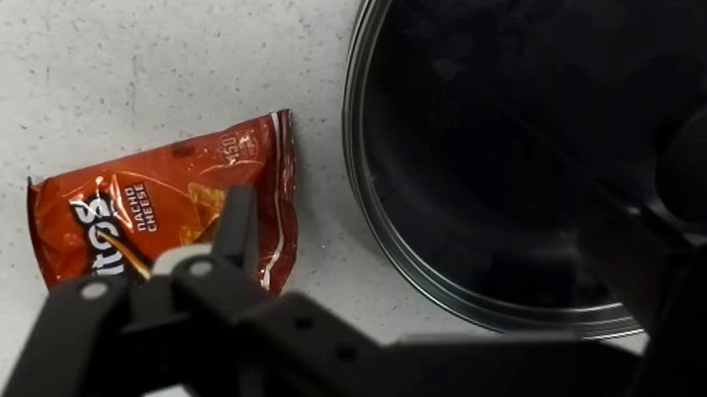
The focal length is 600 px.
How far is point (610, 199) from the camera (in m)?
0.15
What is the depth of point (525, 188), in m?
0.35
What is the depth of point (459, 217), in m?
0.35
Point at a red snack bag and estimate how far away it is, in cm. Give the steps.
Pixel: (125, 209)
Opposite edges: (28, 213), (292, 201)
Size in the image = sqrt((292 - 28)^2 + (213 - 201)^2) = 264 px
True size: about 13.7 cm
Depth = focal length * true size / size in the image = 600 * 13.7 / 264 = 31.1 cm
